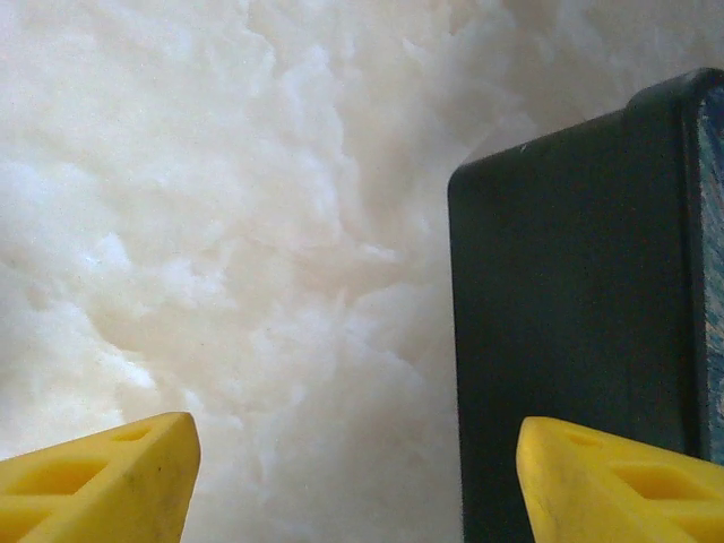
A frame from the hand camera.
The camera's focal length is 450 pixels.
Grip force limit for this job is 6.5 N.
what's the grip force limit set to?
The grip force limit is 6.5 N.
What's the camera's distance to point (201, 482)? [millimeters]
approximately 133 millimeters
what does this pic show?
A wrist-camera view of two yellow gripper fingers over a cream marbled surface, with a dark box-like object at the right.
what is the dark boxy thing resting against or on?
It's on the cream marbled surface.
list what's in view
yellow gripper fingers, dark box-like object, cream marbled surface
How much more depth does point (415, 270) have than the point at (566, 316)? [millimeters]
approximately 44 millimeters
